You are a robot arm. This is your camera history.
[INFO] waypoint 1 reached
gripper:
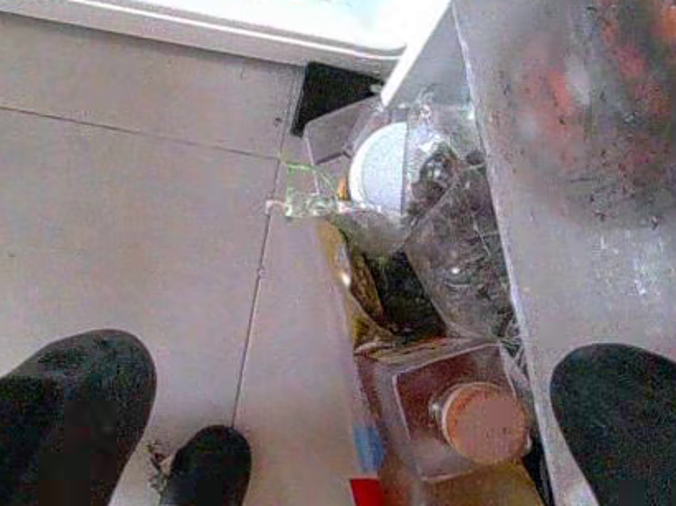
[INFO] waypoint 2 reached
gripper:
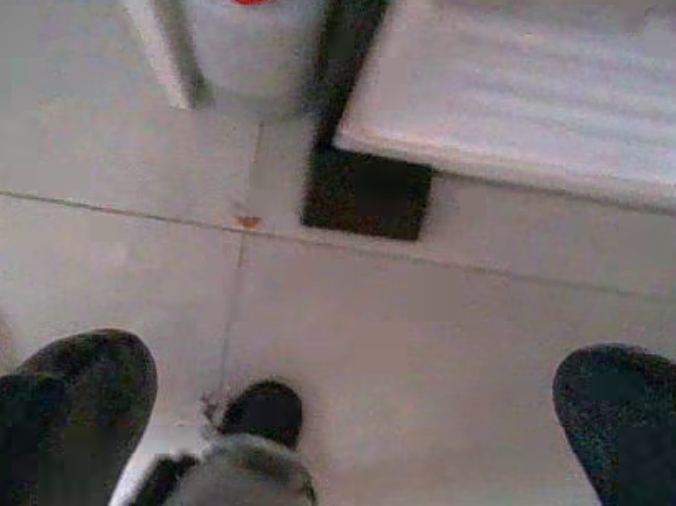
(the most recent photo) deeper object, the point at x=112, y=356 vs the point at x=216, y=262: the point at x=216, y=262
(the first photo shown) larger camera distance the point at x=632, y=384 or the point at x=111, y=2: the point at x=111, y=2
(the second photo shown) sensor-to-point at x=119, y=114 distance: 61.8 cm
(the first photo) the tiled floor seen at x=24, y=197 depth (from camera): 61.8 cm
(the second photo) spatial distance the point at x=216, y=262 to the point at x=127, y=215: 9.4 cm
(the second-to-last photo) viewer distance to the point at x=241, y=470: 59.3 cm
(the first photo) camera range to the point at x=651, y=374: 8.7 cm
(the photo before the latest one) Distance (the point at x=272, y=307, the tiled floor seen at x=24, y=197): 25.8 cm
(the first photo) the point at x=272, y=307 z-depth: 63.5 cm
